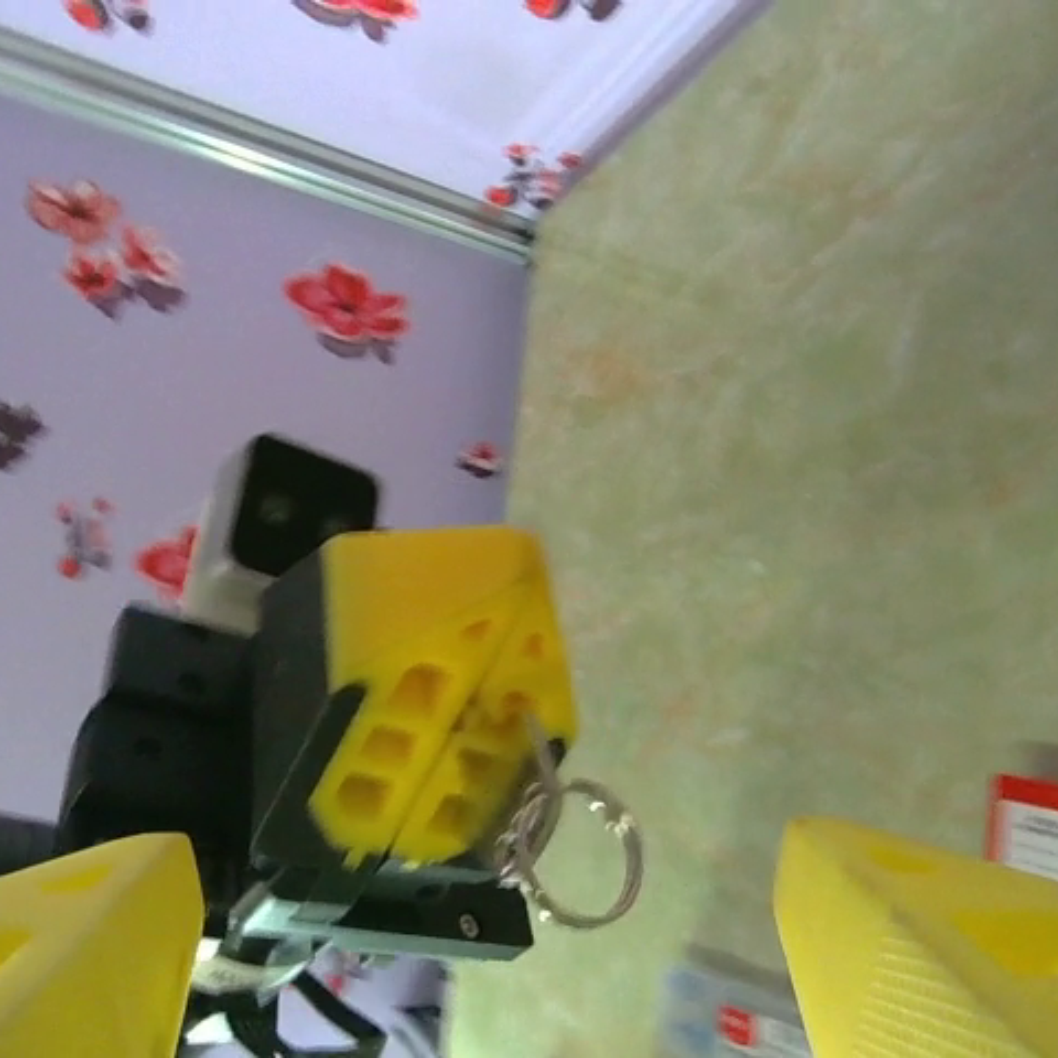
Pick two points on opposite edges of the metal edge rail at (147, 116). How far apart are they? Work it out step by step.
Real size ≈ 4.3 cm
Edge pixels: (141, 137), (158, 87)
Apparent size = √((158 − 141)² + (137 − 87)²) = 53 px
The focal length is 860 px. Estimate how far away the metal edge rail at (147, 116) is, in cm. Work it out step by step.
Distance = focal length × real size ÷ apparent size = 860 × 4.3 ÷ 53 = 69.8 cm
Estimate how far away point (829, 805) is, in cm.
36.9
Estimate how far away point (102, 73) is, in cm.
70.1
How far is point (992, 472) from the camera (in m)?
0.33
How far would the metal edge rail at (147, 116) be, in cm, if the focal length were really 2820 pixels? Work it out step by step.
Distance = focal length × real size ÷ apparent size = 2820 × 4.3 ÷ 53 = 228.8 cm
